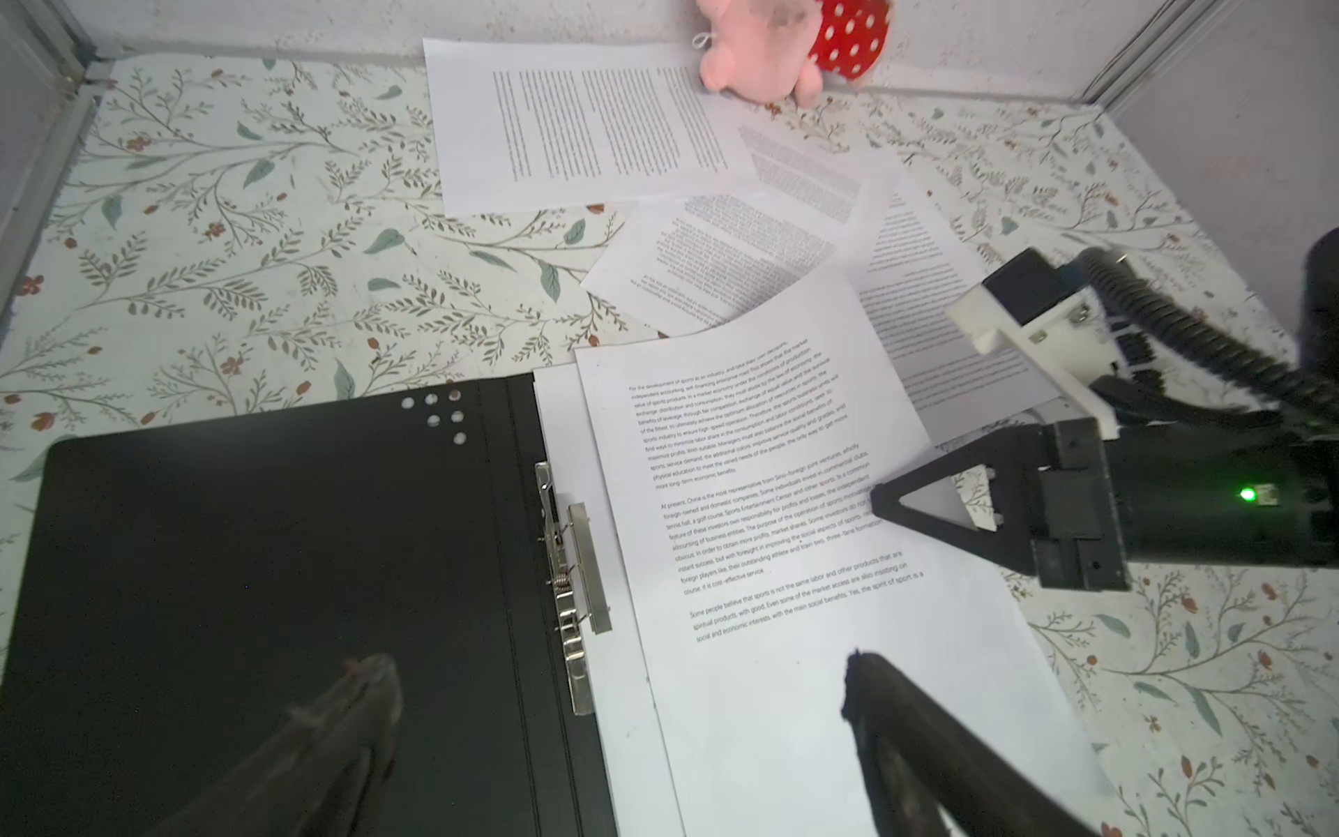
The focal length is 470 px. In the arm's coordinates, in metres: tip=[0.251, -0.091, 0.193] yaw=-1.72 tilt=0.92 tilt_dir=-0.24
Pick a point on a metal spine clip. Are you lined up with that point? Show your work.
Metal spine clip: at (565, 600)
Going straight down, the gripper lands at: (582, 665)
Gap right in the picture ≈ -0.012 m
Gap up in the picture ≈ 0.033 m
Picture right, in the arm's axes = (cos(yaw), sin(yaw)) = (cos(-1.72), sin(-1.72)) = (-0.149, -0.989)
Picture up, in the arm's axes = (-sin(yaw), cos(yaw)) = (0.989, -0.149)
Move = gap right × picture right + gap up × picture up = -0.012 × (-0.149, -0.989) + 0.033 × (0.989, -0.149) = (0.034, 0.007) m
New position = tip + move = (0.251, -0.091) + (0.034, 0.007) = (0.285, -0.084) m
Distance to move = √(0.034² + 0.007²) = 0.035 m
Lined up (within 0.02 m)? 0.035 ≥ 0.02, so no
